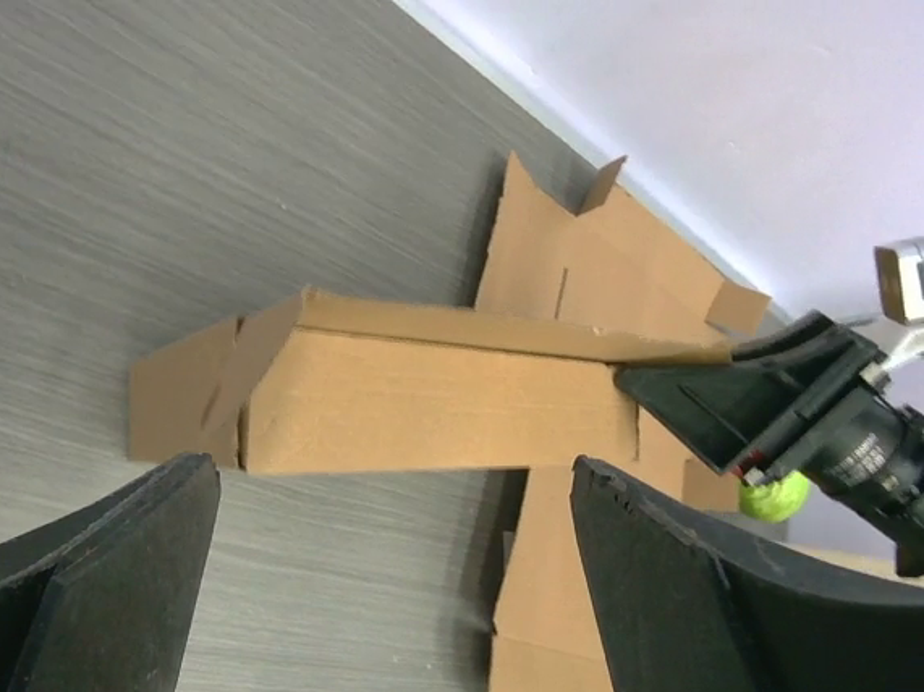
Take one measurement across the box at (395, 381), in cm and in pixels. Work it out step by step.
True size ≈ 28.2 cm
Endpoints: (131, 381), (612, 381)
Size in pixels = 612 - 131 = 481 px
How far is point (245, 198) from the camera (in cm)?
44.3
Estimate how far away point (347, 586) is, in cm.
46.7
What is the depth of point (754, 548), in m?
0.088
